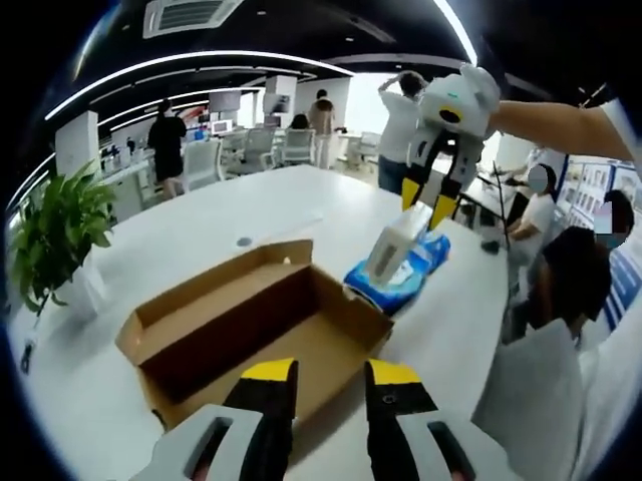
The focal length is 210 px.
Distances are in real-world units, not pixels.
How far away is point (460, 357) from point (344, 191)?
738 mm

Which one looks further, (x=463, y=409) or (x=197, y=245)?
(x=197, y=245)

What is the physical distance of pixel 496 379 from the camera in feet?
0.81

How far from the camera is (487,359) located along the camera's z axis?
28.8 cm

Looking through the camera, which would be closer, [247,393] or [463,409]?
[247,393]

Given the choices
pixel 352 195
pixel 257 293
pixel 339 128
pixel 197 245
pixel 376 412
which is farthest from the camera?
pixel 339 128

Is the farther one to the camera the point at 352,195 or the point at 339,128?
the point at 339,128

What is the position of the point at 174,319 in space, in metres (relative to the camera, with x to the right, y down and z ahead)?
(-0.253, 0.093, 0.261)

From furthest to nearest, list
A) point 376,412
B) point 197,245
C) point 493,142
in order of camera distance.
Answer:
point 493,142 > point 197,245 > point 376,412

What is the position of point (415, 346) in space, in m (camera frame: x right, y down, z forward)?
(0.141, 0.143, 0.317)

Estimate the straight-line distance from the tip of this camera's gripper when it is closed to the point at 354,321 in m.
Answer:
0.18

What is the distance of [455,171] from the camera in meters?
0.20

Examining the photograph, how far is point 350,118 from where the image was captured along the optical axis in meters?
4.49

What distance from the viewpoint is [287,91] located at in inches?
173.42

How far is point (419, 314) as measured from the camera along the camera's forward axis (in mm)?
373

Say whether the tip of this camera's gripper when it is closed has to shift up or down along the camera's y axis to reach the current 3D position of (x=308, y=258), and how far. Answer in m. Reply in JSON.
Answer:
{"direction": "up", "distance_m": 0.055}

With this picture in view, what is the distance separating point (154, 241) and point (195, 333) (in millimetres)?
492

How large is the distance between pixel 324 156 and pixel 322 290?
350.5 centimetres

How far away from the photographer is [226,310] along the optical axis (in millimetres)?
239

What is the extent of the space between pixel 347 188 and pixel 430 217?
2.319ft

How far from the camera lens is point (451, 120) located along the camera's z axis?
16.0 centimetres

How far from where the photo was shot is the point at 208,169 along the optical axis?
5.760 feet

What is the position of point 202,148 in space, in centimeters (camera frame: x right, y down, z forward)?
(-124.0, -107.4, 153.4)

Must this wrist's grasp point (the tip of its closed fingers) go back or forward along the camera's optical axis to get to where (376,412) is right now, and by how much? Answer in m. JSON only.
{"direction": "back", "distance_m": 0.067}

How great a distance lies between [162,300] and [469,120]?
0.51 metres

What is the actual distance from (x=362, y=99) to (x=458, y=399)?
5727 millimetres

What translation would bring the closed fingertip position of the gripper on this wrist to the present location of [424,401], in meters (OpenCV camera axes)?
(0.037, 0.001, -0.064)
